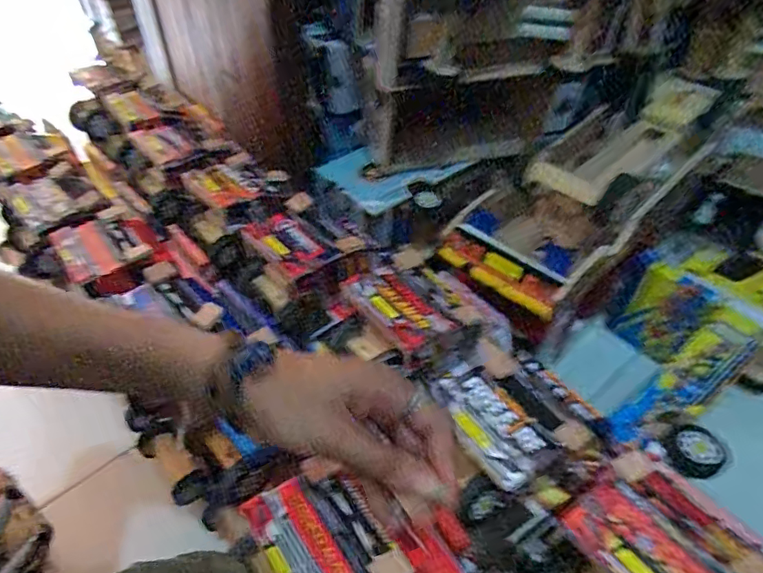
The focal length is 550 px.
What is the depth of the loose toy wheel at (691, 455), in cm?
61.9
